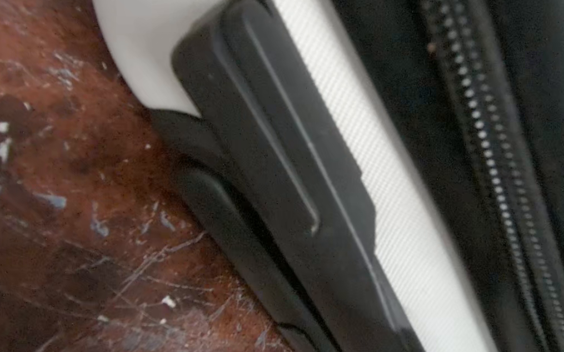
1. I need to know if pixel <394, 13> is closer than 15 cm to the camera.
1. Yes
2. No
1. Yes
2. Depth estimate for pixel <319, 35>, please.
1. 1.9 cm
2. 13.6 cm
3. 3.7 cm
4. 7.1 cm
4. 7.1 cm
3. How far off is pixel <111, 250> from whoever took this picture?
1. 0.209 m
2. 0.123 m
2. 0.123 m
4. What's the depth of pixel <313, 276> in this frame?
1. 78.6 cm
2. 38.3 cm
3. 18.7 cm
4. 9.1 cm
4. 9.1 cm
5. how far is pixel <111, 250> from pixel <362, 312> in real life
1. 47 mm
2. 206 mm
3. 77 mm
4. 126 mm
3. 77 mm
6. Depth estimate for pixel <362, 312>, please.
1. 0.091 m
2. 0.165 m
1. 0.091 m
